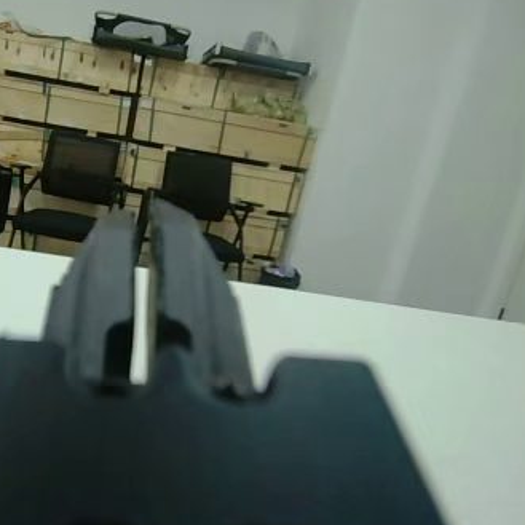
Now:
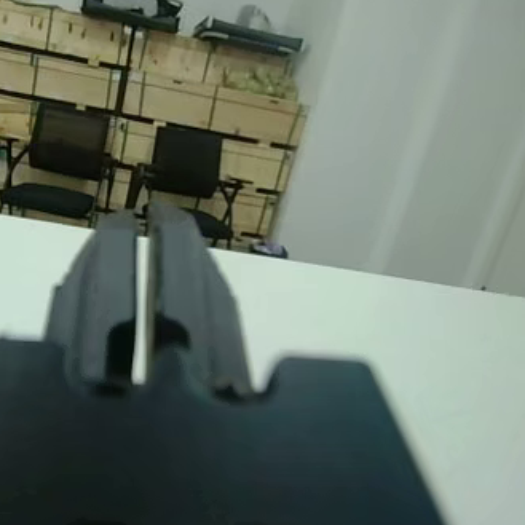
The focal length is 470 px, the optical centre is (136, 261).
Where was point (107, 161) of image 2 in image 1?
[118, 186]
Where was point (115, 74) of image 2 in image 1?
[125, 101]
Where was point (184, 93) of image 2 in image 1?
[193, 118]
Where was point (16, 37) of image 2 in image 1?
[29, 67]
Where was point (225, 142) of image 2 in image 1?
[235, 166]
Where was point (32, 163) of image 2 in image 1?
[44, 189]
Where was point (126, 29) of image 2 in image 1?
[136, 57]
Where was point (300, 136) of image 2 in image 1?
[310, 159]
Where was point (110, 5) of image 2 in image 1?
[120, 35]
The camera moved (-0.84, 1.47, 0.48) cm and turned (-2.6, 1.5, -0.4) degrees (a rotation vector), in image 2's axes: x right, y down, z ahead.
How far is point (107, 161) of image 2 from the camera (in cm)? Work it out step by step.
Same point in image 1: (118, 186)
Lens distortion: small
With the camera's turn undone = (118, 186) rotated by (2.6, -1.5, 0.4) degrees = (106, 164)
Shift in y = 164 - 161 = 3 px, too small to triangulate
Depth by eye: about 266.9 cm
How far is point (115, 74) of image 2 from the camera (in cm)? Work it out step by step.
Same point in image 1: (125, 101)
Lens distortion: small
With the camera's turn undone = (125, 101) rotated by (2.6, -1.5, 0.4) degrees = (114, 77)
Shift in y = 77 - 74 = 3 px, too small to triangulate
Depth by eye: about 267.1 cm
